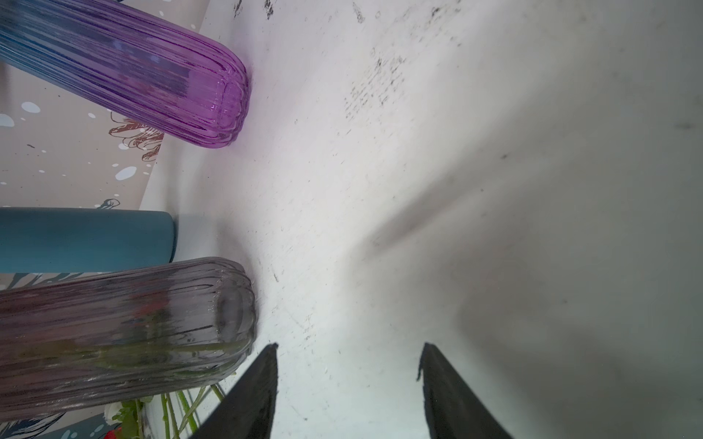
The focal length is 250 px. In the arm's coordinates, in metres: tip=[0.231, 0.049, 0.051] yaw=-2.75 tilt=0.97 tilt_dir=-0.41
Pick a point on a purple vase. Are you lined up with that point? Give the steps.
Purple vase: at (182, 87)
Going straight down, the gripper lands at: (404, 334)
Gap right in the image ≈ -0.193 m
Gap up in the image ≈ 0.189 m
Image right, in the arm's axes = (cos(yaw), sin(yaw)) = (cos(-2.75), sin(-2.75)) = (-0.924, -0.382)
Image up, in the arm's axes = (-sin(yaw), cos(yaw)) = (0.382, -0.924)
Move = gap right × image right + gap up × image up = -0.193 × (-0.924, -0.382) + 0.189 × (0.382, -0.924) = (0.251, -0.101) m
New position = tip + move = (0.231, 0.049) + (0.251, -0.101) = (0.482, -0.052) m
Distance to move = √(0.251² + (-0.101)²) = 0.271 m
Lined up (within 0.02 m)? 0.271 ≥ 0.02, so no
